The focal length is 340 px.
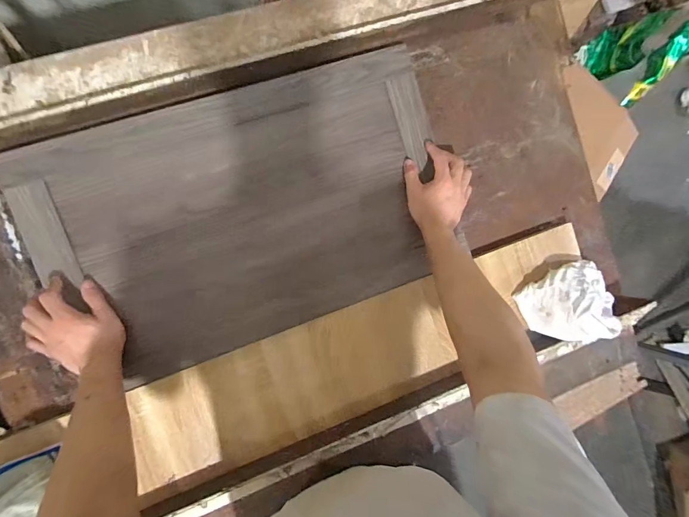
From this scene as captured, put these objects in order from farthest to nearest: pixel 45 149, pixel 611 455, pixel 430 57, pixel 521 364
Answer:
pixel 611 455, pixel 430 57, pixel 45 149, pixel 521 364

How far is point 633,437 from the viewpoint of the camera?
1489 millimetres

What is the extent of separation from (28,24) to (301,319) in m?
1.035

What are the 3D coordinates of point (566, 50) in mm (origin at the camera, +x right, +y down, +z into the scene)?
(413, -388, 637)

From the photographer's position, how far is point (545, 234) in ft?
2.029

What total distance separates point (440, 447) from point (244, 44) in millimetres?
752

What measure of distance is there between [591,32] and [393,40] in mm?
1355

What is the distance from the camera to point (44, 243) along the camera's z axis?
506 mm

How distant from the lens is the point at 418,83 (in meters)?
0.608

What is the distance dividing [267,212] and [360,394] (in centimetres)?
33.4

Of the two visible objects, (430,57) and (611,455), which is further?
(611,455)

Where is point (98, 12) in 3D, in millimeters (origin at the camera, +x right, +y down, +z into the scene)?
(-639, -641, 889)

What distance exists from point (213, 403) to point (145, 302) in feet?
0.623

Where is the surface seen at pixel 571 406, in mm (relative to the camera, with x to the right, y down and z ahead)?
(536, 350, 808)

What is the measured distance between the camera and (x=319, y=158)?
562 millimetres

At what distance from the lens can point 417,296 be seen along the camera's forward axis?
572 millimetres

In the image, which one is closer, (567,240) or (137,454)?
(137,454)

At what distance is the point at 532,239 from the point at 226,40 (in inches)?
23.96

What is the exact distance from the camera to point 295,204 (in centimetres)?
55.3

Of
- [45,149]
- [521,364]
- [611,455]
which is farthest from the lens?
[611,455]

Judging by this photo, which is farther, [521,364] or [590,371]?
[590,371]

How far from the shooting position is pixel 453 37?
0.618m

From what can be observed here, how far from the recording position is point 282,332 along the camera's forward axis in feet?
1.811
